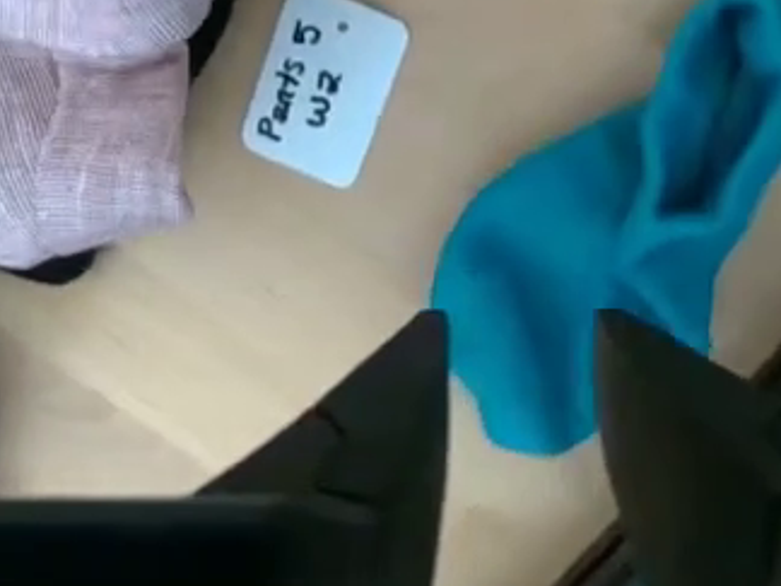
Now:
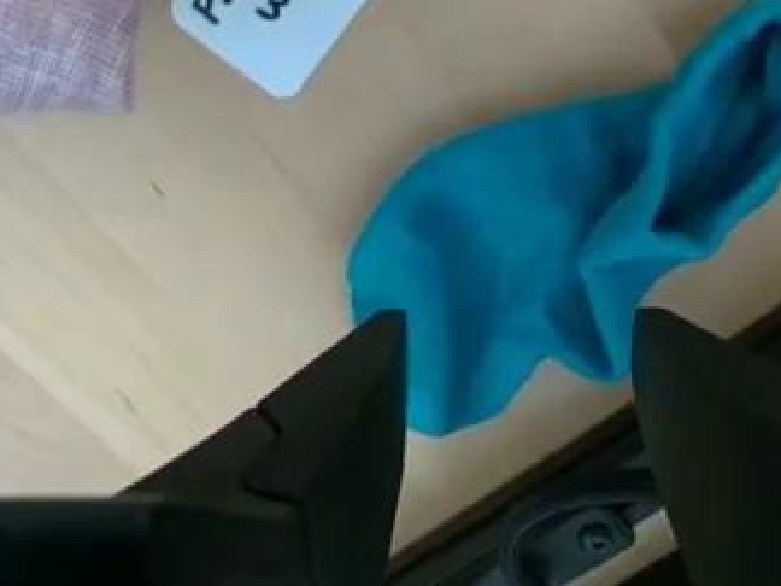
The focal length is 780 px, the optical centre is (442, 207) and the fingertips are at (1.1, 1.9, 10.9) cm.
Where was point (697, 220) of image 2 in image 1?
[709, 198]
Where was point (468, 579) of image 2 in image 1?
out of view
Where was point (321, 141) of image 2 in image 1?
[385, 214]
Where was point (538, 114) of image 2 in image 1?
[559, 142]
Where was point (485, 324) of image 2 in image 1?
[563, 340]
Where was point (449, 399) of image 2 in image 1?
[550, 420]
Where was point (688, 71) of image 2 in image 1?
[665, 69]
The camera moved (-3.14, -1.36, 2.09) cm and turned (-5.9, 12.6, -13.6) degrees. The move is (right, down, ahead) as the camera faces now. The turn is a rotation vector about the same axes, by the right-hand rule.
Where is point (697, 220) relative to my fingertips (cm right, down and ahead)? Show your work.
In image 1: (709, 198)
Lens distortion: small
Corrected for the turn = (709, 198) rotated by (5.9, -12.6, 13.6) degrees = (534, 161)
Shift in x = 534 − 697 = -163 px
Pixels from centre = 534 − 442 = 92 px
Depth = (focal length × move right − pixels from centre × move ahead) / shift = (780 × (-3.14) − 92 × 2.09) / (-163) = (-2449.2 − 192.28) / (-163) = -2641.48 / (-163) = 16.2 cm
Right of the camera = (x − centre x) × depth / focal length = (697 − 442) × 16.2 / 780 = 5.3 cm
Down from the camera = (y − centre y) × depth / focal length = (220 − 207) × 16.2 / 780 = 0.3 cm
Offset = (right, down, depth) − fingertips = (5.3, 0.3, 16.2) − (1.1, 1.9, 10.9) = (4.2, -1.6, 5.3) cm
Between the fingers? no
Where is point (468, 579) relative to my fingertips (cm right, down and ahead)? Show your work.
In image 1: out of view, so can't triangulate
Depth ≈ 21.7 cm
Right of the camera = (x − centre x) × depth / focal length = (468 − 442) × 21.7 / 780 = 0.7 cm
Down from the camera = (y − centre y) × depth / focal length = (579 − 207) × 21.7 / 780 = 10.3 cm
Offset = (right, down, depth) − fingertips = (0.7, 10.3, 21.7) − (1.1, 1.9, 10.9) = (-0.4, 8.4, 10.8) cm
Between the fingers? no
